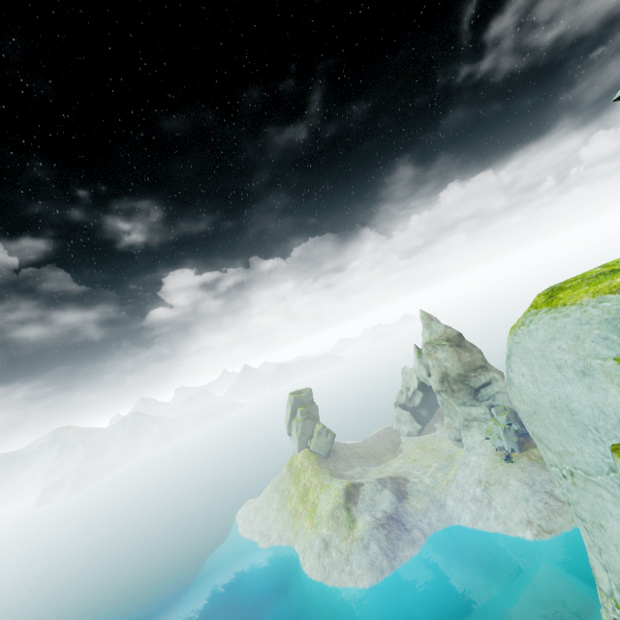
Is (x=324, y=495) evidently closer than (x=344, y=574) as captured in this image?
No

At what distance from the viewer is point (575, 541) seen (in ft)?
136

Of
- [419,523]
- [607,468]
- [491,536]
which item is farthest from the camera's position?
[419,523]

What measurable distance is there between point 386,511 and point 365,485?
20.3ft

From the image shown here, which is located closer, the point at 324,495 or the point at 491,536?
the point at 491,536

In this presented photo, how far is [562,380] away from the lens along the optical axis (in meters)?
2.76

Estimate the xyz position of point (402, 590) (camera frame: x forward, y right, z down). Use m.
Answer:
(45.00, 13.43, 40.71)

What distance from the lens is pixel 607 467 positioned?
2.61 m

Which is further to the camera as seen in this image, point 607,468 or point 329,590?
point 329,590

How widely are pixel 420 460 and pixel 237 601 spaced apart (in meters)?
46.5

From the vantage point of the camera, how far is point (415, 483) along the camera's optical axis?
6231cm

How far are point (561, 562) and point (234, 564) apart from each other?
201 feet

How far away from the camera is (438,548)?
49250 mm

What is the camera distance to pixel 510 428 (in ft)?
178

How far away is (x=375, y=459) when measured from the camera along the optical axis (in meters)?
77.6

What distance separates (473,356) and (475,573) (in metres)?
37.1

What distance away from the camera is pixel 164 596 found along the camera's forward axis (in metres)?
73.6

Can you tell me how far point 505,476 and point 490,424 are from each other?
381 inches

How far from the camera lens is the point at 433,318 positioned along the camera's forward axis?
7294 cm

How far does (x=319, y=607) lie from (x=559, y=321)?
65.8 meters

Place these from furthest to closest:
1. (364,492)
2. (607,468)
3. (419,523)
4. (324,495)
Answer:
1. (324,495)
2. (364,492)
3. (419,523)
4. (607,468)

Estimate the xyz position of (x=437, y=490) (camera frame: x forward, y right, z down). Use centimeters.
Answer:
(5756, 2365, 3355)

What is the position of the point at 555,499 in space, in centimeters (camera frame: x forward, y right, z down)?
(4556, 3609, 2784)
